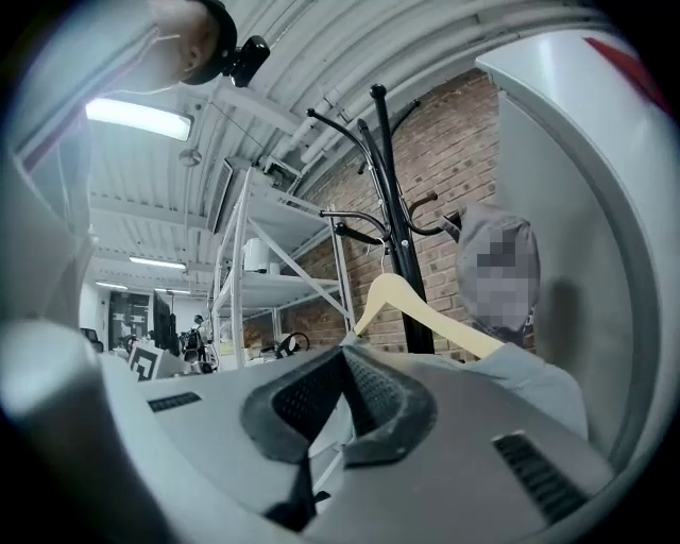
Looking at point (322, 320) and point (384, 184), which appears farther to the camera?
point (322, 320)

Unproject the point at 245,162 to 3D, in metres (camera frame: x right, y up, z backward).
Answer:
(-0.969, 1.093, -1.326)

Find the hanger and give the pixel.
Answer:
[420,313]

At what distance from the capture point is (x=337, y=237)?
3.384 feet

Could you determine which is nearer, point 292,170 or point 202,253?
point 292,170

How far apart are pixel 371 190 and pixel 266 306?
137.6 centimetres

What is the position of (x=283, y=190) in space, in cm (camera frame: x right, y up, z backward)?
(-61.7, 83.6, -156.8)

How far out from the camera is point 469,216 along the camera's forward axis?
19.2 cm

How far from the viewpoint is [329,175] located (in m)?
1.354

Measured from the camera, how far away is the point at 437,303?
66.1cm

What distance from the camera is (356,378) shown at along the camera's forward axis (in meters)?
0.087

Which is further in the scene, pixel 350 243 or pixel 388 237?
pixel 350 243

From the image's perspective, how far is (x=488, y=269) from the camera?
161mm

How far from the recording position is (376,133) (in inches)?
40.18

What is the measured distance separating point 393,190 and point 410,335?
274 mm

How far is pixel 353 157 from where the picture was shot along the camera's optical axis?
116.6 cm

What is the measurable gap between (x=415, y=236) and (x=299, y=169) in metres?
1.383

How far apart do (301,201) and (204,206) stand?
2039 mm
